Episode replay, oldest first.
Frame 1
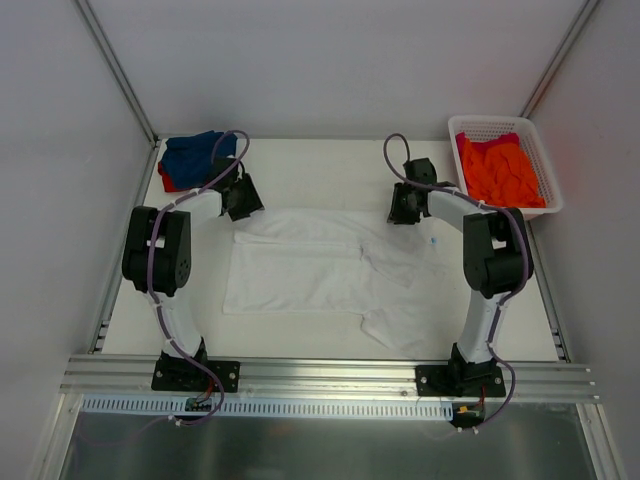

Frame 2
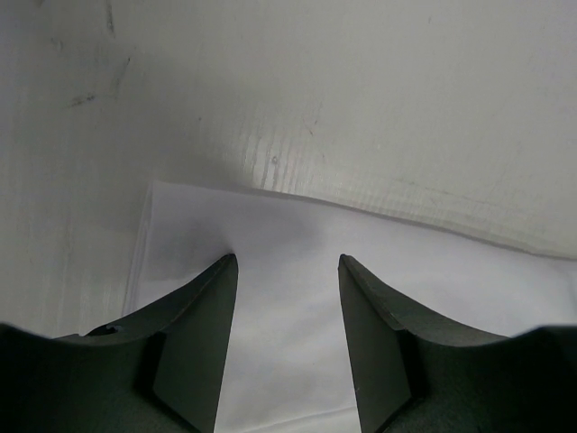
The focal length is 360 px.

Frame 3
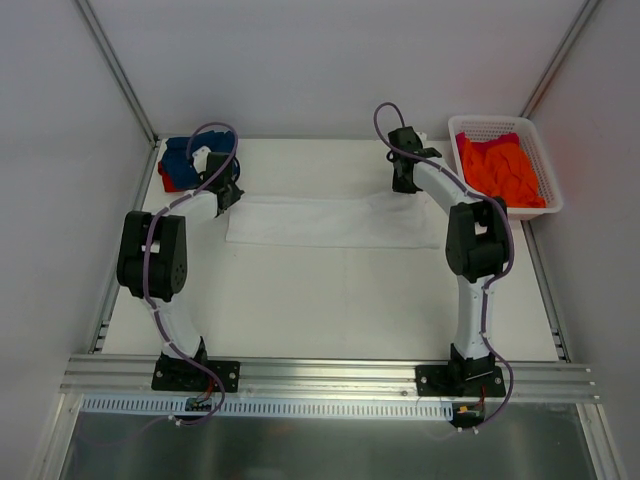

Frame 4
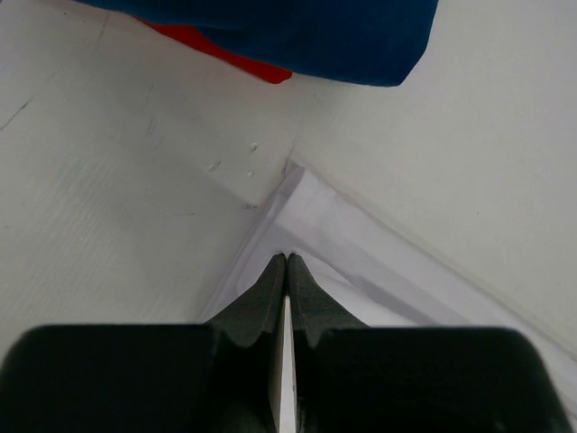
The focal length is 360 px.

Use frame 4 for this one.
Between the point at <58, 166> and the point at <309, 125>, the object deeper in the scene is the point at <309, 125>.
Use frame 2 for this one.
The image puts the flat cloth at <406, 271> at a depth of 8.1 in.
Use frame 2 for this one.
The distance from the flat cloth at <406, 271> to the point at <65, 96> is 7.2 in.
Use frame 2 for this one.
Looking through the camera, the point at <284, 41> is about 5.5 in away.
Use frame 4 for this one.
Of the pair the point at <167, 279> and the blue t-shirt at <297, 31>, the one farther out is the point at <167, 279>.
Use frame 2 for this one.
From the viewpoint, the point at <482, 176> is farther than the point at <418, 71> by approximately 1.5 in.
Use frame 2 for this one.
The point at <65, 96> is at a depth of 4.7 in.
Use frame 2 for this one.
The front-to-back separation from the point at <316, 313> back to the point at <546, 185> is 1.5 in.
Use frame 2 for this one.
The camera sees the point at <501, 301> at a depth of 9.7 in.
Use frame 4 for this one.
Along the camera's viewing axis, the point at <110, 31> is 6.5 in out.
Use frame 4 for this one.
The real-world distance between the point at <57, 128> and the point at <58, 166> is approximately 0.7 in.
